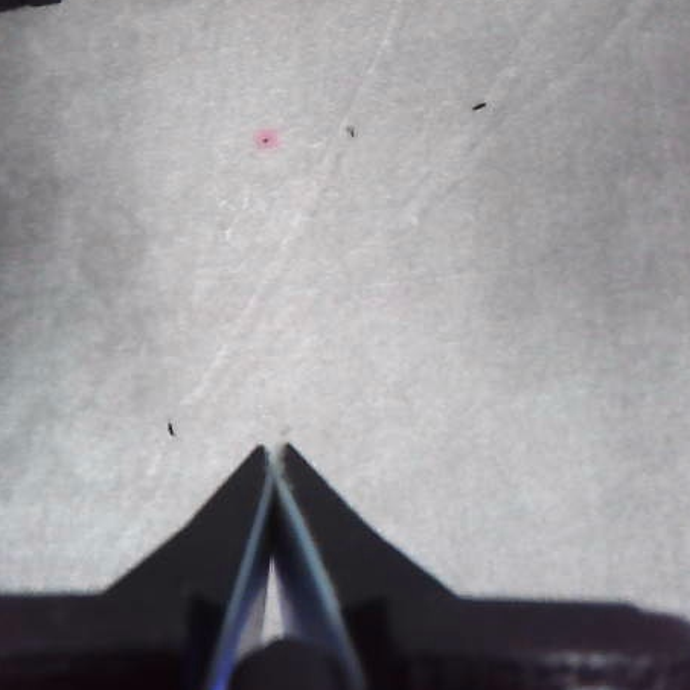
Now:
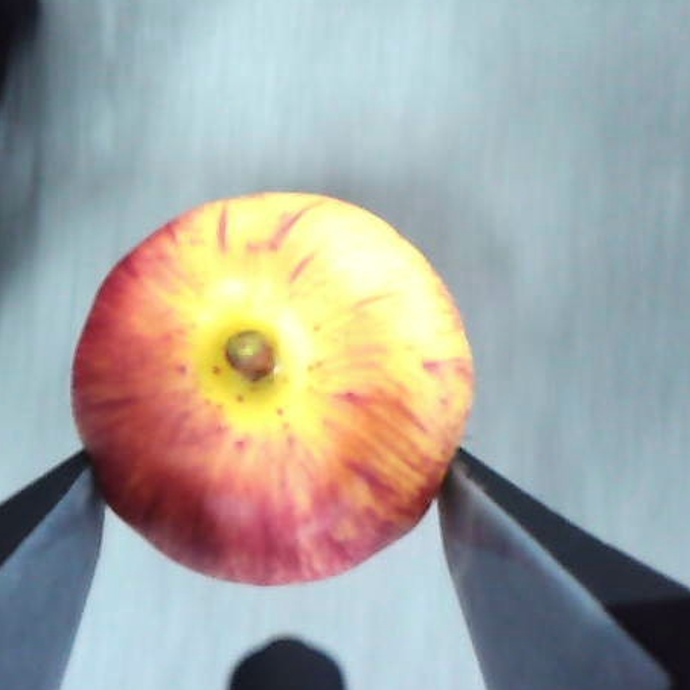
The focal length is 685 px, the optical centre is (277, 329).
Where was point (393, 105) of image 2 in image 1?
out of view
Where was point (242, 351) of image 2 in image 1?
out of view
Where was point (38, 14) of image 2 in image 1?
out of view
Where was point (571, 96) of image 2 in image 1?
out of view
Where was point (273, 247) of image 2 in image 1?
out of view
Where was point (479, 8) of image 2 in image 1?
out of view
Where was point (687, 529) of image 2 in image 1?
out of view
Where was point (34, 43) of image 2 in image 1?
out of view
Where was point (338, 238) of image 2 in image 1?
out of view
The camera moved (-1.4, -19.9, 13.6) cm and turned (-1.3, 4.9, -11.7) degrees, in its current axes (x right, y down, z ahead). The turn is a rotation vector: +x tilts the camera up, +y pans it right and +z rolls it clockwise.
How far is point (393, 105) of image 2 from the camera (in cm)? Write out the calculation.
In image 1: out of view, so can't triangulate
Depth by eye ≈ 17.9 cm
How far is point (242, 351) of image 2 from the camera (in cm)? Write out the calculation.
In image 1: out of view, so can't triangulate
Depth by eye ≈ 10.2 cm
